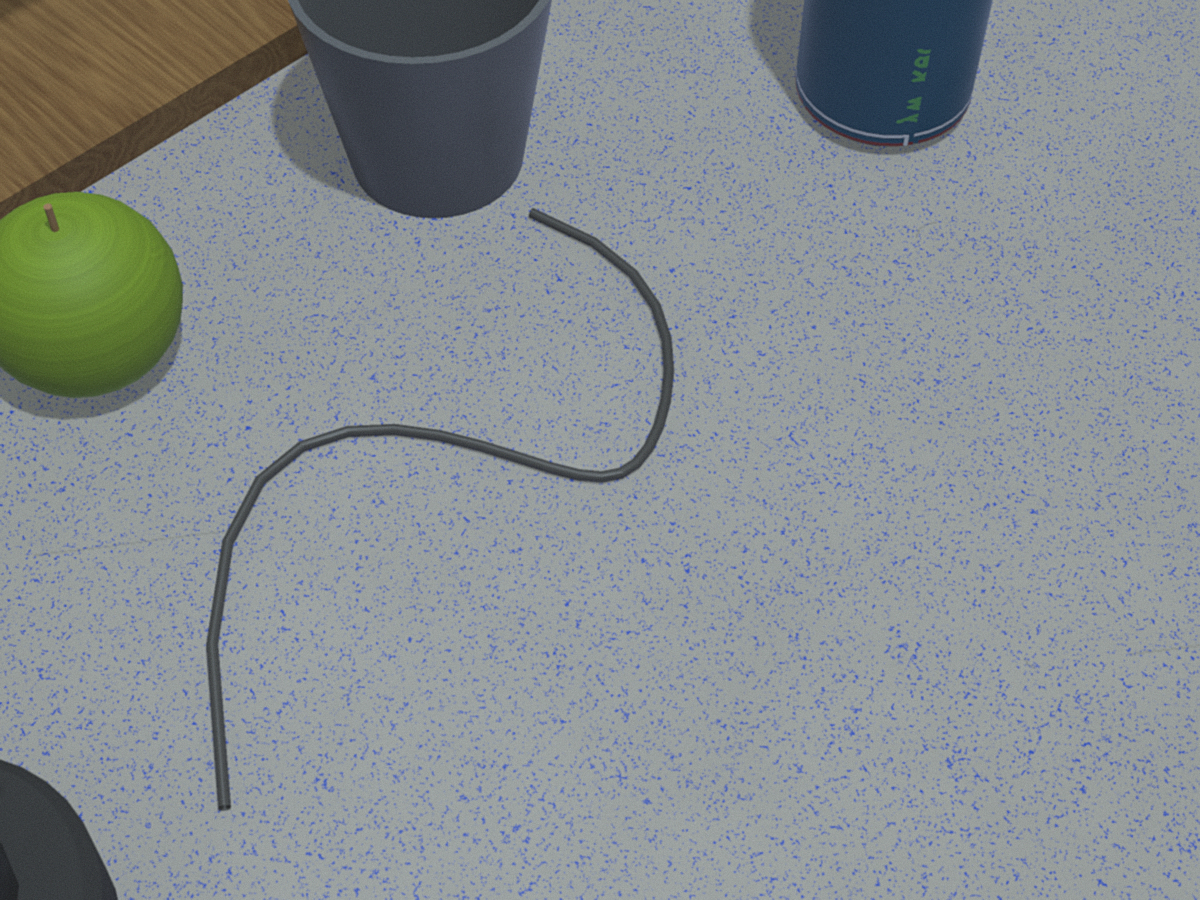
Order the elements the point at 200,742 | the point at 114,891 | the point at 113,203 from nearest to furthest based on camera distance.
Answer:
1. the point at 114,891
2. the point at 200,742
3. the point at 113,203

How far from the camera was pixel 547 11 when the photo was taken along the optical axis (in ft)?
2.02

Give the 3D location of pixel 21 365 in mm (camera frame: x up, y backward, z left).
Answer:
(26, -585, 181)

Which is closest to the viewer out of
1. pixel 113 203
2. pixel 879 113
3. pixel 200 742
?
pixel 200 742

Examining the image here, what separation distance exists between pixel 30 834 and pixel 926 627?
265 mm

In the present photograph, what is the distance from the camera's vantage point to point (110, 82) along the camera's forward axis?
2.251 feet

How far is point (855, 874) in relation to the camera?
0.52 m

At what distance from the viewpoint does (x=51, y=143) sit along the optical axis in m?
0.67

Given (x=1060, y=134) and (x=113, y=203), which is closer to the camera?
(x=113, y=203)

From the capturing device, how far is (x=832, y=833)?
528mm

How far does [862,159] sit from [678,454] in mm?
152

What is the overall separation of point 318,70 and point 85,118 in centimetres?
10.5

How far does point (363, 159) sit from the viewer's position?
2.134 feet

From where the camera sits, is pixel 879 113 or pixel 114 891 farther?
pixel 879 113

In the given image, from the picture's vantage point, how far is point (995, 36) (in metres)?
0.73

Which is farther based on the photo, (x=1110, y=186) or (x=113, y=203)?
(x=1110, y=186)

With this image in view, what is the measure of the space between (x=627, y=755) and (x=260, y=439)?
16.5 cm

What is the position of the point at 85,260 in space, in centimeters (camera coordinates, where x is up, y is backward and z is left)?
(5.8, -57.6, 15.9)

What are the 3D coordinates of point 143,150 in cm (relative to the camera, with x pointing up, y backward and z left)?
(11.0, -68.6, 16.7)

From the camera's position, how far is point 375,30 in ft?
2.21

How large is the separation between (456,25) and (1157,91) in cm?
26.6

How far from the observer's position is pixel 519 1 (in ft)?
2.15

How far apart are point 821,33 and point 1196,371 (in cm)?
17.5
